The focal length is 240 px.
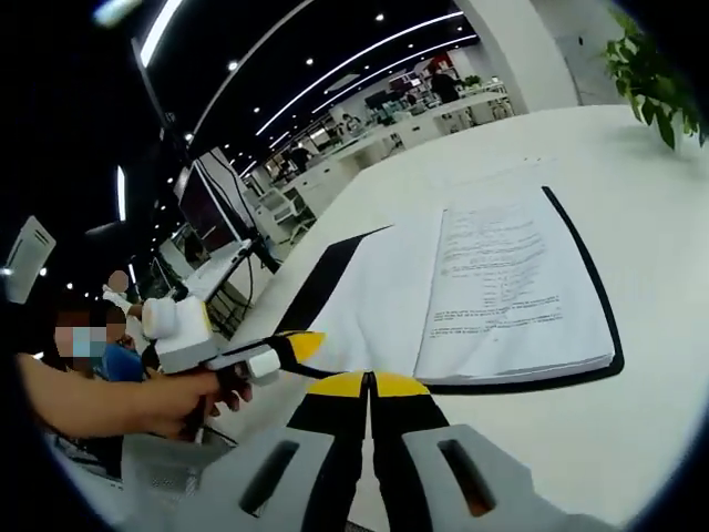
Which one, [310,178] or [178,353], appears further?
[310,178]

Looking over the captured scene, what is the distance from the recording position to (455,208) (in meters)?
0.36

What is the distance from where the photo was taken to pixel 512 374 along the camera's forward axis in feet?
0.47

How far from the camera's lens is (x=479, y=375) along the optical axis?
0.16 m

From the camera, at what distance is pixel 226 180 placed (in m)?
3.98

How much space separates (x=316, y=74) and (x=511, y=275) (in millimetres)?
5727

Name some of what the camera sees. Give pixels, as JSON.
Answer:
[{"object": "folder", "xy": [604, 367]}]

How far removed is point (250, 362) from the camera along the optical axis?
18.7 cm

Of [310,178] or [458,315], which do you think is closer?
[458,315]

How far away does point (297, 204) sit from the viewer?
3.13 m

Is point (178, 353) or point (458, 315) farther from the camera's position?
point (458, 315)

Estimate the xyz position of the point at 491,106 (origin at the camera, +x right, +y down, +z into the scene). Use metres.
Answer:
(2.418, -3.146, 3.123)

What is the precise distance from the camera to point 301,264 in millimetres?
578

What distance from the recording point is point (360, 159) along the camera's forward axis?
291.0cm

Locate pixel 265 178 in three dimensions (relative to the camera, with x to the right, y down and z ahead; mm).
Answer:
(-2549, -2418, 5332)

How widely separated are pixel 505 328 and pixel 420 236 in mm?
222

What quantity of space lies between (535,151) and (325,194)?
2.57 m

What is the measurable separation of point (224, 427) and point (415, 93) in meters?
5.11
